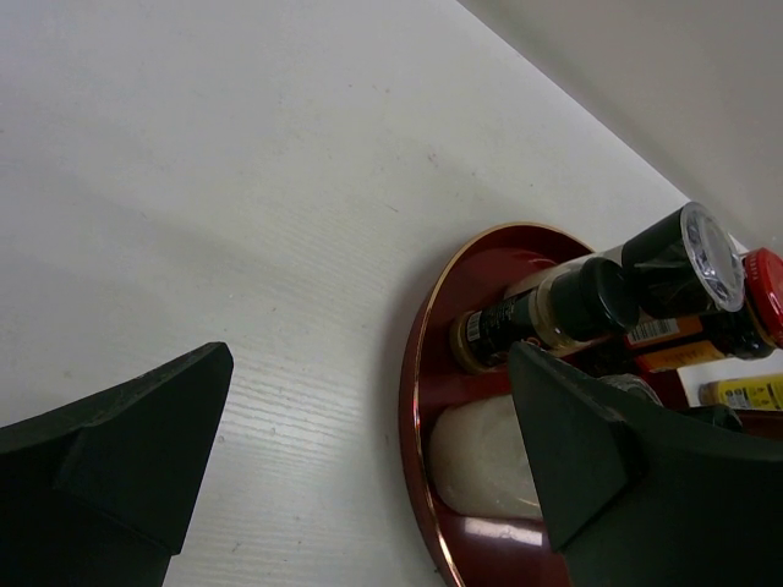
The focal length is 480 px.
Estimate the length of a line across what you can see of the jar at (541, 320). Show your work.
Physical size ≈ 10.7 cm
Opposite edges: (453, 354), (628, 287)
Size in pixels = √((628 − 453)² + (354 − 287)²) = 187 px
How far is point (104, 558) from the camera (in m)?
0.085
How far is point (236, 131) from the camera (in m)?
0.268
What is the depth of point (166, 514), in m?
0.109
